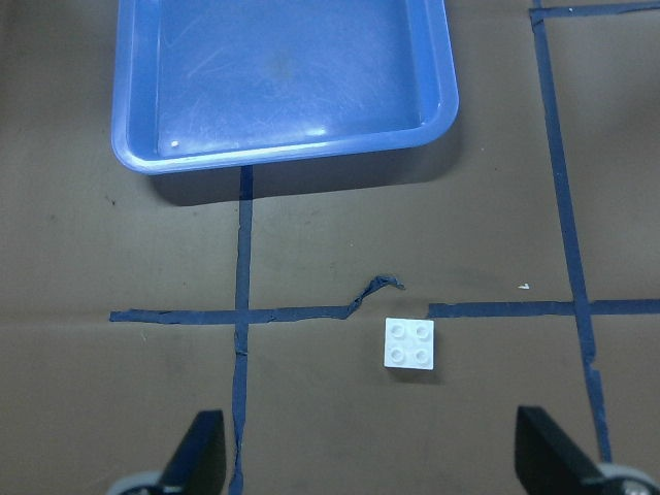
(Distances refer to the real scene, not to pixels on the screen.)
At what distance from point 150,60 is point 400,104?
0.217m

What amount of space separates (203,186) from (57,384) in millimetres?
181

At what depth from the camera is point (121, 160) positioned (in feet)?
1.178

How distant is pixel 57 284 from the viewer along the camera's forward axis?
1.218ft

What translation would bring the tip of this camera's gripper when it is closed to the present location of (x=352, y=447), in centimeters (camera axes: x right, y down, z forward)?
(0.1, 7.5, 15.8)

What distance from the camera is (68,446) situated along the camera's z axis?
33.7 cm

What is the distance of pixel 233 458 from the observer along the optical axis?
324mm

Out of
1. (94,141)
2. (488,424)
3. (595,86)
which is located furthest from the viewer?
(94,141)

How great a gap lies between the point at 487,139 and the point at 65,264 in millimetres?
341

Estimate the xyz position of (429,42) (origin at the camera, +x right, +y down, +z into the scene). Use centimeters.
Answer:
(7.4, -15.5, 36.4)

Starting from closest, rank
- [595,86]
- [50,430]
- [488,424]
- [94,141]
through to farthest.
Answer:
1. [488,424]
2. [50,430]
3. [595,86]
4. [94,141]

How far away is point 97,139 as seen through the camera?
404mm

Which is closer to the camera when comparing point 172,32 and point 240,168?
point 240,168

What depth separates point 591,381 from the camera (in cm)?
31.4

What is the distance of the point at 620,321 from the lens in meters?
0.322

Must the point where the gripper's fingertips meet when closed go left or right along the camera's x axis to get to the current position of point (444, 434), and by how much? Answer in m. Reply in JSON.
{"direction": "right", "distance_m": 0.062}

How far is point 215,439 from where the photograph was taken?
0.439ft

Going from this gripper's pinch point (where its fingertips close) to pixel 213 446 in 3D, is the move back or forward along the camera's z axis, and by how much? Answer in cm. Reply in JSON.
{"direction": "back", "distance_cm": 2.7}

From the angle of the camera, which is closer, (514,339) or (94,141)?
(514,339)

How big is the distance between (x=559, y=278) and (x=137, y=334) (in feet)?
1.001

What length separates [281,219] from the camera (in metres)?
0.367

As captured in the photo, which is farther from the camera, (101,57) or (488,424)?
(101,57)

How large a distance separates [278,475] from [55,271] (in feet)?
0.759

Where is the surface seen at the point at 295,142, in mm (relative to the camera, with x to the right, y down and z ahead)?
(-29, -83, 382)

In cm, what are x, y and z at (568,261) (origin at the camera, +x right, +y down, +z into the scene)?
(16.6, 1.0, 33.6)

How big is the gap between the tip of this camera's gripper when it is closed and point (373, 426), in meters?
0.172

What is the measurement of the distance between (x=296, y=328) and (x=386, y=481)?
0.116 metres
